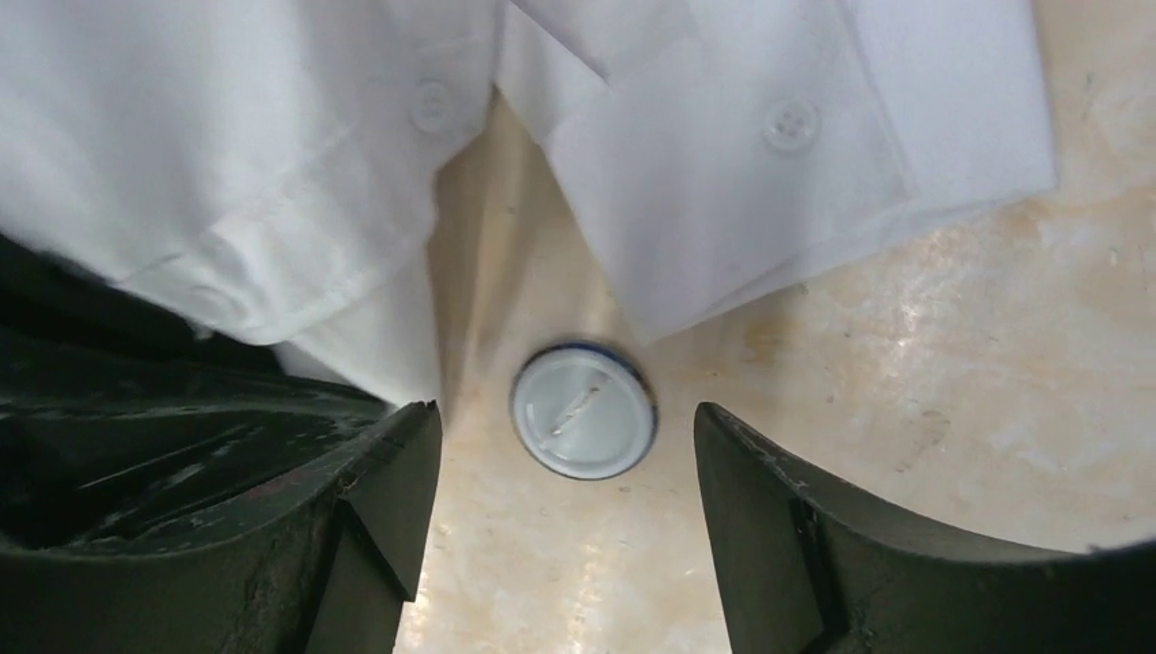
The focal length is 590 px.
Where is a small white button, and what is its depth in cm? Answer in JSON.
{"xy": [792, 116], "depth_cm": 12.8}
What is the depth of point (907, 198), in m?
0.129
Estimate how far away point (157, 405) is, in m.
0.130
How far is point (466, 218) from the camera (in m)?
0.163
